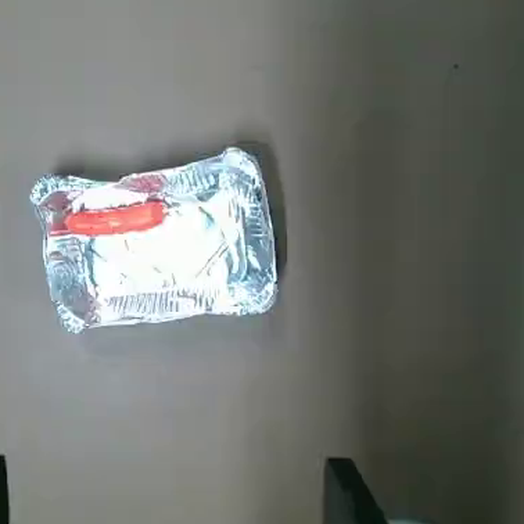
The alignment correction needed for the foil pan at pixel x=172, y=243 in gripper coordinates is 0.9 inches left and 2.0 inches up.
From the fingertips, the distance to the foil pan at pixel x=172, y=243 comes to 15.5 inches.
